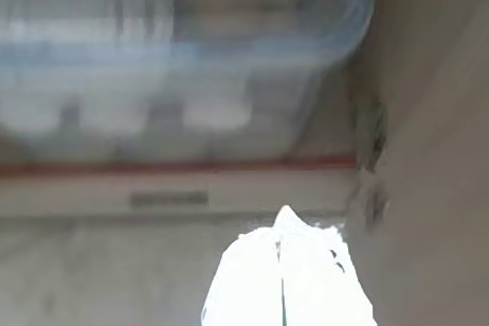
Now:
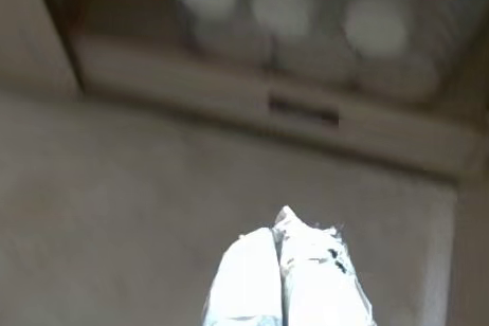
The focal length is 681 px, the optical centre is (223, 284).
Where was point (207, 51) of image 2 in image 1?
[46, 164]
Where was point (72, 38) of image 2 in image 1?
out of view
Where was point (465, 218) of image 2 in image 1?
[358, 263]
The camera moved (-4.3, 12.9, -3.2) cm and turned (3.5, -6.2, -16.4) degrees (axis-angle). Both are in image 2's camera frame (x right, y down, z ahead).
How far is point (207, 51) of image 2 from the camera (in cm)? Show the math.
Same point in image 1: (46, 164)
Lens distortion: small
Without the rotation = (46, 164) rotated by (-3.5, 6.2, 16.4) degrees = (157, 175)
Parallax in y = 175 − 51 = 124 px
Pixels from centre = 175 − 284 = -109 px
Depth = (focal length × move down − pixels from centre × move ahead) / parallax = (681 × 12.9 − (-109) × (-3.2)) / 124 = (8784.9 − 348.8) / 124 = 8436.1 / 124 = 68.0 cm
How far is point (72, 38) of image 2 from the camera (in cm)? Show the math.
Same point in image 1: out of view, so can't triangulate
Estimated depth ≈ 66.3 cm
